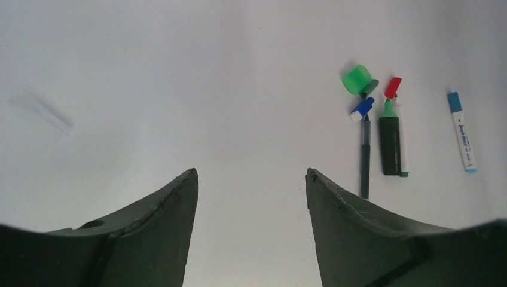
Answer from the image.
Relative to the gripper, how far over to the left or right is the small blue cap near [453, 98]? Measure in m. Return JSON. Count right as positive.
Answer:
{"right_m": 0.301}
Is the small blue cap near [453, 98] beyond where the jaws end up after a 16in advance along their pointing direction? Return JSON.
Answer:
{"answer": false}
